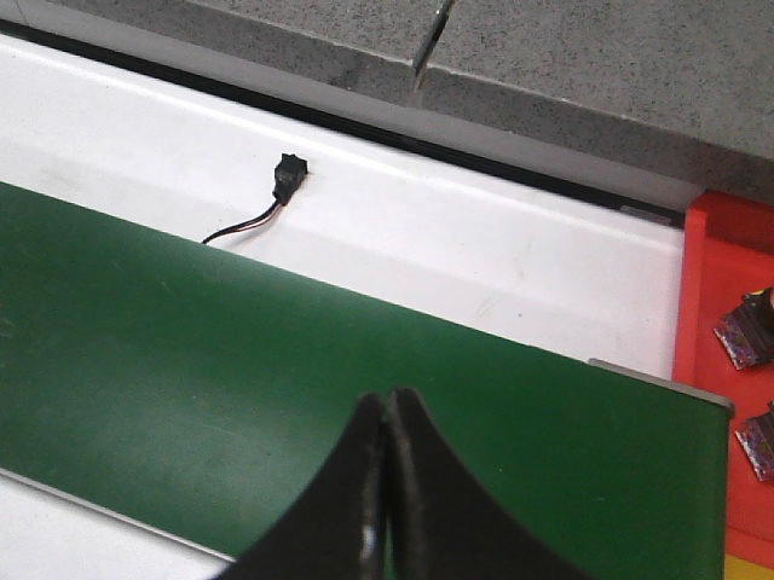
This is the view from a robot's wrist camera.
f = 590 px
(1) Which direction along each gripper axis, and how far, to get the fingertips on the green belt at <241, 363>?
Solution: 7.7 cm to the left, 8.1 cm down and 17.9 cm forward
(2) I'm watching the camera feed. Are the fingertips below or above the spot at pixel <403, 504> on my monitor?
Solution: Above
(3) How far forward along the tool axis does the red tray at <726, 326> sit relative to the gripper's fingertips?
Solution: 25.7 cm
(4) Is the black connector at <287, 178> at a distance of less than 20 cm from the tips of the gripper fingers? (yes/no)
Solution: No
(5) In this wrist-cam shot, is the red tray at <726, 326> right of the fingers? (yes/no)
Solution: Yes
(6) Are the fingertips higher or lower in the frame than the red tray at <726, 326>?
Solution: Lower
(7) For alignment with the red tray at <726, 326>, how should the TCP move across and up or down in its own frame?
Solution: 22.5 cm to the right and 9.8 cm down
